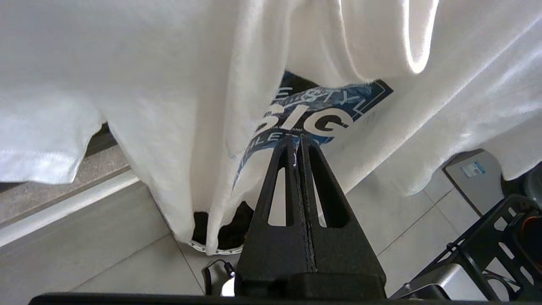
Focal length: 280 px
How far back from the lens is pixel (437,208)?
Roughly 132.8 cm.

Tell me the distance between the camera and pixel (109,245).
Roughly 105.3 cm.

Find the distance between pixel (512,239) and the camera.
Roughly 46.1 cm.

What distance is pixel (140,239) from the camera at?
Roughly 108.5 cm.

distance camera pixel (109,277)
Roughly 101.3 cm.

Would you say pixel (150,259) sits under 220 cm away from the camera?
Yes.

How distant is pixel (67,240) from pixel (109,277)?
Roughly 21.4 cm.

